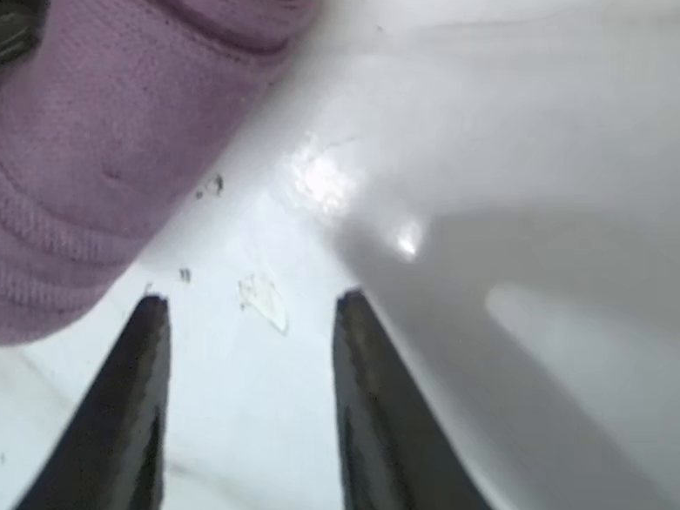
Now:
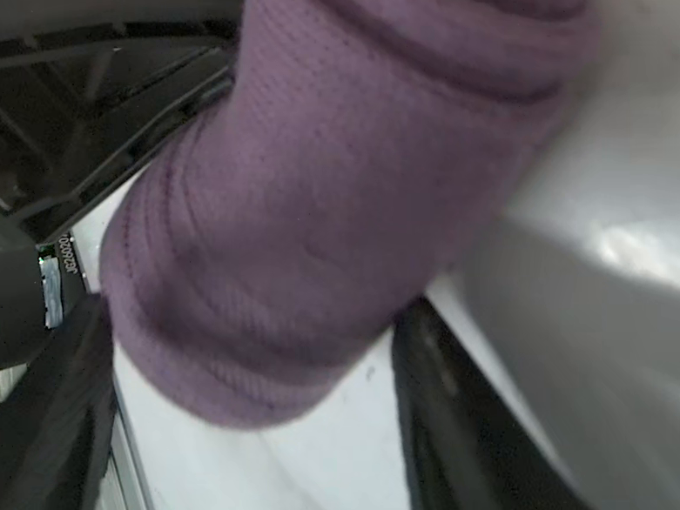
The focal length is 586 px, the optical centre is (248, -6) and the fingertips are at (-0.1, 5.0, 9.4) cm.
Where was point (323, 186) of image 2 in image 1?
[122, 121]
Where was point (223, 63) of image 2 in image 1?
[19, 27]
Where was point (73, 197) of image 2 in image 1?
out of view
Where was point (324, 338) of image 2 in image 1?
[111, 243]
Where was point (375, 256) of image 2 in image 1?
[158, 171]
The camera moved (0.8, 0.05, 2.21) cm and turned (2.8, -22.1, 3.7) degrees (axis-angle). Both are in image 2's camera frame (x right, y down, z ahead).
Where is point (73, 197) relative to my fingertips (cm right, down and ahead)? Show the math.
Match in image 1: out of view, so can't triangulate
Estimated depth: about 12.5 cm
Right of the camera: about -3.7 cm
Down from the camera: about 4.1 cm
Offset = (right, down, depth) - fingertips = (-3.7, 4.1, 12.5) - (-0.1, 5.0, 9.4) = (-3.6, -0.9, 3.1) cm
If I closed now, would that point be between the fingertips? no
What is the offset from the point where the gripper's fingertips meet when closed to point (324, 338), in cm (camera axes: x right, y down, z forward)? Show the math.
Match in image 1: (111, 243)
Lens distortion: small
With the camera's turn undone = (111, 243) rotated by (-2.8, 22.1, -3.7) degrees = (357, 276)
Disparity in y = 276 - 338 = -62 px
Pixels from centre = 276 - (-6) = 282 px
Depth = (focal length * move down - pixels from centre * move ahead) / disparity = (586 * 0.05 - 282 * 2.21) / (-62) = (29.3 - 623.22) / (-62) = -593.92 / (-62) = 9.6 cm
Right of the camera: about 1.2 cm
Down from the camera: about 5.3 cm
Offset = (right, down, depth) - fingertips = (1.2, 5.3, 9.6) - (-0.1, 5.0, 9.4) = (1.3, 0.3, 0.2) cm
If I closed now, would that point be between the fingertips? yes
